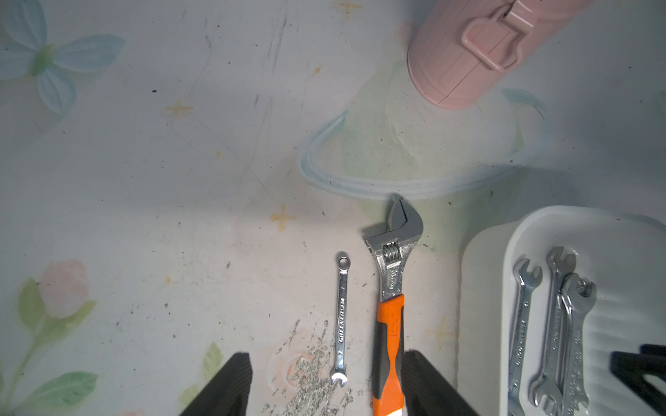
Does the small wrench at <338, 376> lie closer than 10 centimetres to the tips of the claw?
no
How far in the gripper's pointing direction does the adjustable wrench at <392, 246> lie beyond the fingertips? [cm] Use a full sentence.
The forward distance from the fingertips along the gripper's axis to the adjustable wrench at <392, 246> is 12.1 centimetres.
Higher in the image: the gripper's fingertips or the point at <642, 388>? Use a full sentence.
In the image, the gripper's fingertips appear higher than the point at <642, 388>.
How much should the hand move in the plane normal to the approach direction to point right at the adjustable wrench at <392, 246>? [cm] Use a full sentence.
To line the gripper up with the adjustable wrench at <392, 246> in its own frame, it should move 6.1 centimetres right and 3.1 centimetres down.
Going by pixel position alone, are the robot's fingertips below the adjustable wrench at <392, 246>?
Yes.
